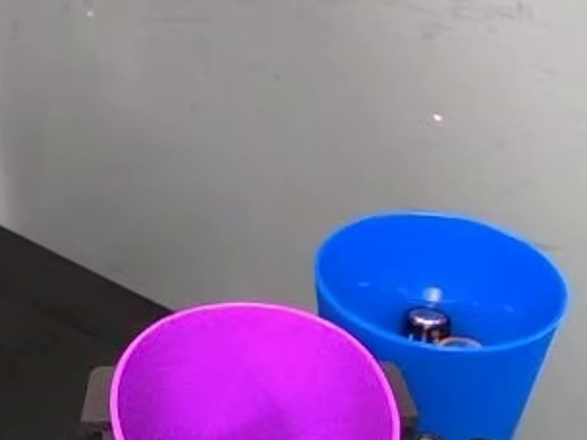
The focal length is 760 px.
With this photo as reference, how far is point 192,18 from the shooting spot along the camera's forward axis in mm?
737

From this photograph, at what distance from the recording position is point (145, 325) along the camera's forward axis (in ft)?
1.50

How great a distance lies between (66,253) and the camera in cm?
103.0

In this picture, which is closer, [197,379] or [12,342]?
[197,379]

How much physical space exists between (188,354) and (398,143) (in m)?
0.54

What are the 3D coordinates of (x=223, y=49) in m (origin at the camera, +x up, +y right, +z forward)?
(0.168, -0.069, 0.734)

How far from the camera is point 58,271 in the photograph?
1.636ft

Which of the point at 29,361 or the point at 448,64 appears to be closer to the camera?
the point at 29,361

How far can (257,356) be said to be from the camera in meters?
0.17

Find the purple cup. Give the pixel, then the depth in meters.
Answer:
(253, 433), 0.174 meters

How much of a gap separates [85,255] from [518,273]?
0.85 meters

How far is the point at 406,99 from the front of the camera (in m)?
0.66

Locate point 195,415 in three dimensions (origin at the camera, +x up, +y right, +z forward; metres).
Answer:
(-0.043, -0.022, 0.170)

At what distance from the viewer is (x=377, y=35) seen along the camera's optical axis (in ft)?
2.11

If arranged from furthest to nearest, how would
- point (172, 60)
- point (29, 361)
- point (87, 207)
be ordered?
point (87, 207)
point (172, 60)
point (29, 361)

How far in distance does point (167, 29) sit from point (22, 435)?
0.49 meters

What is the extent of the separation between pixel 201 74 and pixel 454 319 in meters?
0.57

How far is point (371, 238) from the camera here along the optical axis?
0.23 metres
